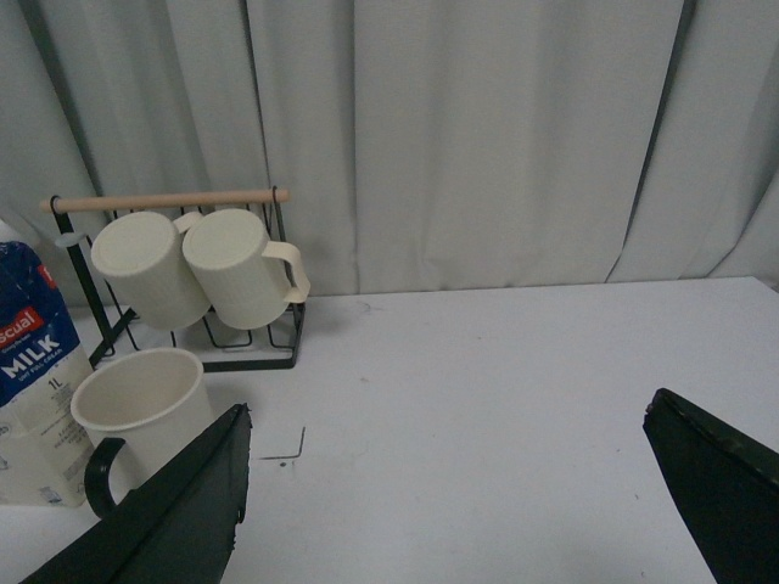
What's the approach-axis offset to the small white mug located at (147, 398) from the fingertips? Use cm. 24 centimetres
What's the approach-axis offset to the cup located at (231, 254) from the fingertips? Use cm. 31 centimetres
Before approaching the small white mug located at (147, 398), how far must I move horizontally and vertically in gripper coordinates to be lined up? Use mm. left: 219 millimetres / down: 216 millimetres
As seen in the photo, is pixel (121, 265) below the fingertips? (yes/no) no
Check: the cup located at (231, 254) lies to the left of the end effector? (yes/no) yes
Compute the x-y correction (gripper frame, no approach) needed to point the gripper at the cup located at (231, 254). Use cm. left: 15 centimetres / down: 11 centimetres
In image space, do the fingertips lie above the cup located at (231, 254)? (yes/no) no
